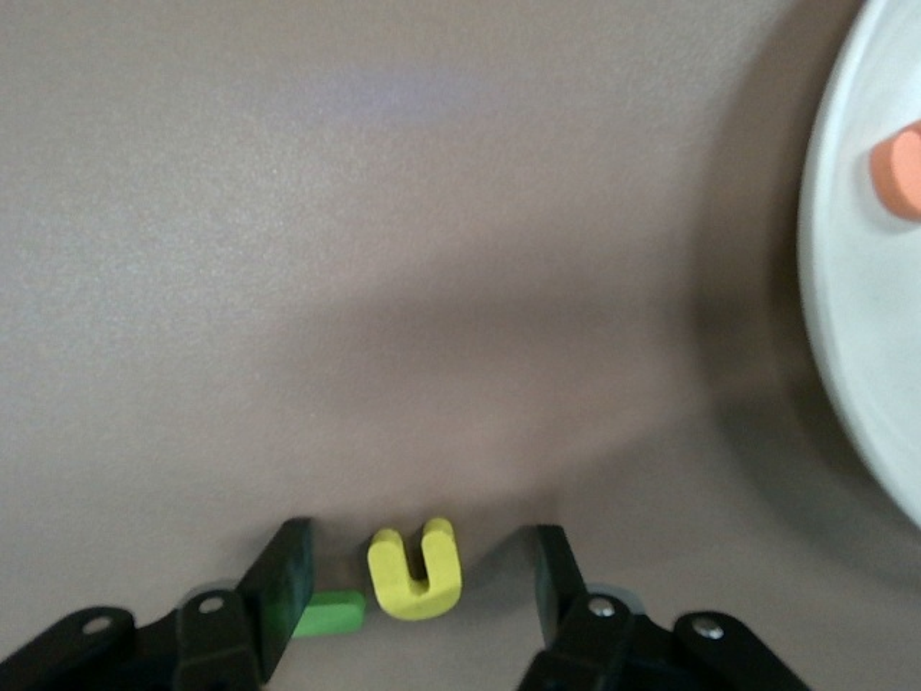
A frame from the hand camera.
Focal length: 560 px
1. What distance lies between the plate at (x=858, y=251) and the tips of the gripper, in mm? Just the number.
143
